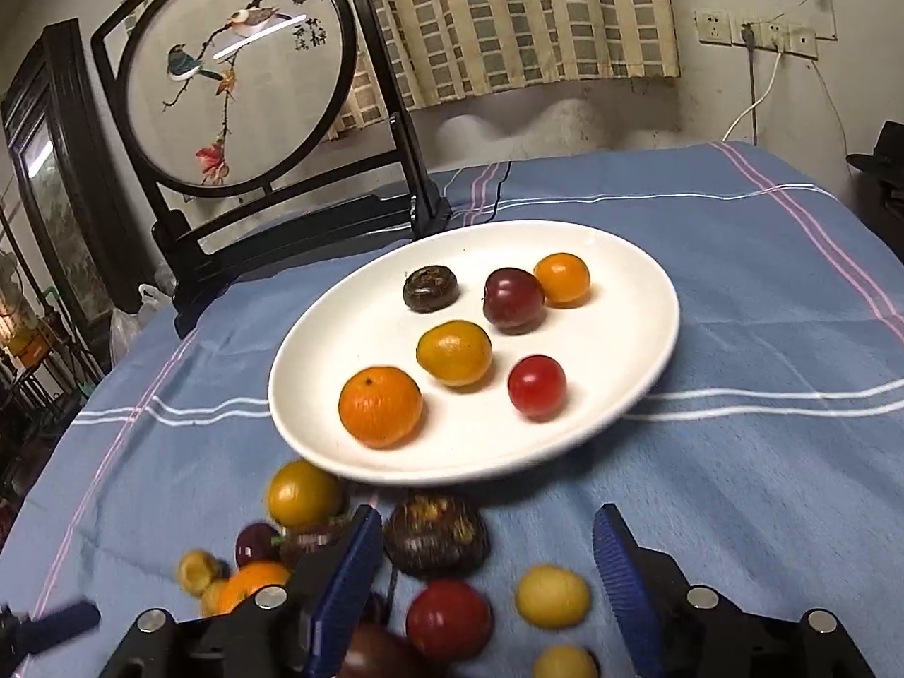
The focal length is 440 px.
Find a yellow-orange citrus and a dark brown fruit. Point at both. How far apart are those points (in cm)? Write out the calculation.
Yellow-orange citrus: pixel (455, 353), depth: about 23.4 cm
Dark brown fruit: pixel (431, 287), depth: about 30.8 cm
Gap across the image: about 6.2 cm
Depth gap = 30.8 - 23.4 = 7.4 cm
Distance = sqrt(gap across the image^2 + depth gap^2) = sqrt(6.2^2 + 7.4^2) = 9.7 cm
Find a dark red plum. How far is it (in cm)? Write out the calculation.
Position in the image: (513, 298)
Edge pixels: (513, 268), (513, 333)
Apparent span = 333 - 268 = 65 px
Real span: about 4.1 cm
Distance from the camera = focal length * real span / apparent span = 440 * 4.1 / 65 = 27.8 cm
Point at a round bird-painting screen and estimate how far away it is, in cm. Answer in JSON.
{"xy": [239, 78], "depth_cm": 30.5}
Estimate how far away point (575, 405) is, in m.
0.224
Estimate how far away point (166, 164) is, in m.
0.346
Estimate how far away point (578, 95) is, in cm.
84.1
